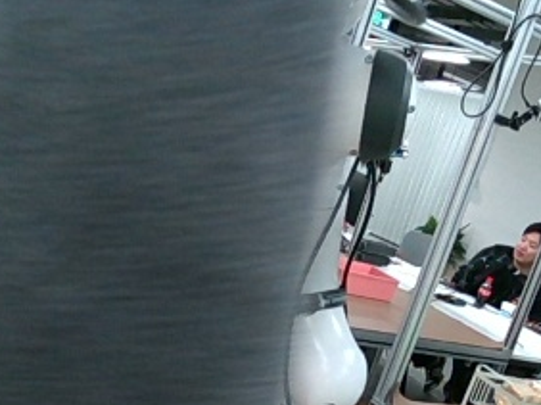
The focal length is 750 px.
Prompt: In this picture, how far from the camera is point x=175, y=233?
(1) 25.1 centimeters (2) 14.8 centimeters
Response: (2)

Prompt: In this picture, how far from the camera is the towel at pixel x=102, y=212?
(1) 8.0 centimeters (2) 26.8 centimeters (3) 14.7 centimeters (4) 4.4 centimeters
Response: (3)

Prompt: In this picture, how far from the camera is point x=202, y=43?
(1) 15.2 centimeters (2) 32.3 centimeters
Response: (1)

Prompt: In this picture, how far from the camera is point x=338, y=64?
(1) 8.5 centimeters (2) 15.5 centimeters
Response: (2)

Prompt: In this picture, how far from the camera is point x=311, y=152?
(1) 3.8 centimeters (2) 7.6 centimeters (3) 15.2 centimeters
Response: (3)

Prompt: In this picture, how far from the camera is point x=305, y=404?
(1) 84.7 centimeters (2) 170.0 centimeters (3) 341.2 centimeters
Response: (1)

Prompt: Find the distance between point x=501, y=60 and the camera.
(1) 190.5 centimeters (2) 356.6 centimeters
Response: (1)

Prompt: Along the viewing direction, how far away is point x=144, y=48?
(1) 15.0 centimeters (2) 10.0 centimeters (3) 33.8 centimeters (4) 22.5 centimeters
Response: (1)

